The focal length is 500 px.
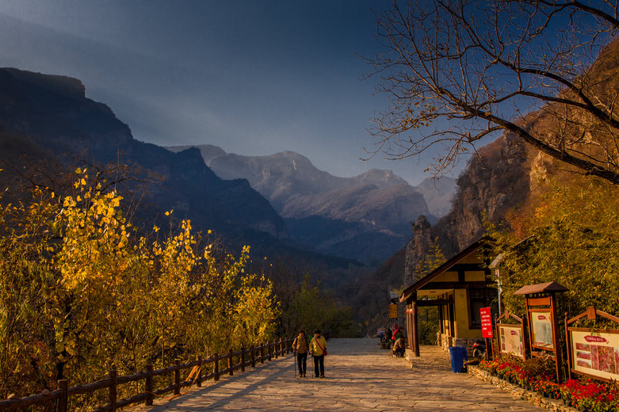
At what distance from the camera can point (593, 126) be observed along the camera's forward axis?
31.7 feet

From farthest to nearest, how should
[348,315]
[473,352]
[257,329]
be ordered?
[348,315] → [257,329] → [473,352]

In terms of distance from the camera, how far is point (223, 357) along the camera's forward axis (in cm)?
1628

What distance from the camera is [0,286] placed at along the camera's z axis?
24.3ft

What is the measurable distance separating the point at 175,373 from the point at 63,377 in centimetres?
372

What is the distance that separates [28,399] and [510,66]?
970 cm

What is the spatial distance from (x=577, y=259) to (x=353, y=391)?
630 centimetres

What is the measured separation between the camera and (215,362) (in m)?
15.6

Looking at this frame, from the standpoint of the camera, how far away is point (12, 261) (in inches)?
312

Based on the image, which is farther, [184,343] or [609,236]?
[184,343]

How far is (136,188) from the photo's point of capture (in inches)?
520

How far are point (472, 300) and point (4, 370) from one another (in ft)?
69.3

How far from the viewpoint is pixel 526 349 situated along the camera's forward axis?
39.1 ft

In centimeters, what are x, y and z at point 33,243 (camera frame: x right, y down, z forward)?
(-486, 66, 871)

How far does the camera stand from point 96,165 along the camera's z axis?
1232cm

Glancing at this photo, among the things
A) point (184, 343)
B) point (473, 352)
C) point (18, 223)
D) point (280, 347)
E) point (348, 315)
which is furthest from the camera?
point (348, 315)

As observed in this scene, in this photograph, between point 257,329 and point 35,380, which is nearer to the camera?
point 35,380

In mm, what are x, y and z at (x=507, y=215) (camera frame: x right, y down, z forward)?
(19394, 940, 49694)

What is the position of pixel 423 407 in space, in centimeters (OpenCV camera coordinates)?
(231, 409, 1039)

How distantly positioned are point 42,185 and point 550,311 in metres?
12.1

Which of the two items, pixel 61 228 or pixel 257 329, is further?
pixel 257 329

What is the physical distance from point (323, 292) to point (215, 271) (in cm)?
4456

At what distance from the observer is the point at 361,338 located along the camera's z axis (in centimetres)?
4975
